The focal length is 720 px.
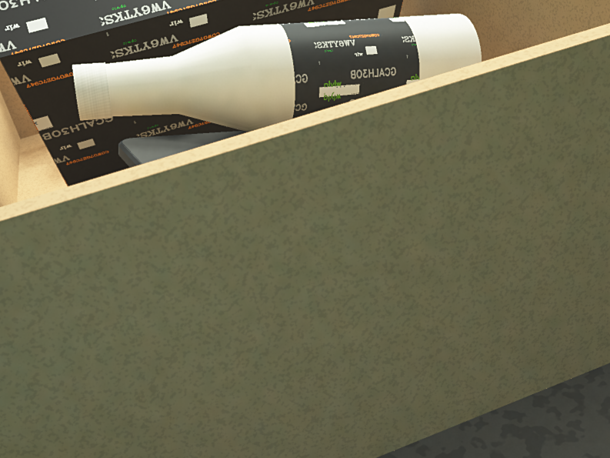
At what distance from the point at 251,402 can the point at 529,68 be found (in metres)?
0.172

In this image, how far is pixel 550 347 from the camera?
342 mm

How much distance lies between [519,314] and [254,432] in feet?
0.424

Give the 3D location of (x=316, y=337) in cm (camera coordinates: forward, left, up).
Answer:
(29.4, -0.5, -4.4)

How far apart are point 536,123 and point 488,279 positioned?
0.070 meters

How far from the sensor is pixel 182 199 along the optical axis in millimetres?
248

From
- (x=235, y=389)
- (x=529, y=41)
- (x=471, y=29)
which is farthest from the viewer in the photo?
(x=529, y=41)

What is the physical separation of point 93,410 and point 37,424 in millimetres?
21

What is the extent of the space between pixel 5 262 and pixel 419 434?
0.203 meters

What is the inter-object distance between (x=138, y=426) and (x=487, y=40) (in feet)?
1.242

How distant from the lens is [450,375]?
0.329m

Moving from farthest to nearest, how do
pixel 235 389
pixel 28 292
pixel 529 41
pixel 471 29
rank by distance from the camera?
pixel 529 41 → pixel 471 29 → pixel 235 389 → pixel 28 292

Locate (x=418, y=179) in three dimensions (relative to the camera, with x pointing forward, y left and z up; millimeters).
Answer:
(275, -43, 19)

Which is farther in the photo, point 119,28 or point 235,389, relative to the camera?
point 119,28

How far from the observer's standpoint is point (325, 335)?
0.967 feet

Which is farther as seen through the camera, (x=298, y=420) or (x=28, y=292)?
(x=298, y=420)

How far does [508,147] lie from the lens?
0.282 meters

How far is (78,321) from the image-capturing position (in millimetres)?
256

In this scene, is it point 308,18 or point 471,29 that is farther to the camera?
point 308,18

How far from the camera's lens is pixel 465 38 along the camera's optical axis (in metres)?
0.423

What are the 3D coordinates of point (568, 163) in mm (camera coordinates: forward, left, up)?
(296, -108, 27)

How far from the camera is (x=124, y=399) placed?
277mm

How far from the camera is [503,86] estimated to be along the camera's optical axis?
0.269 metres
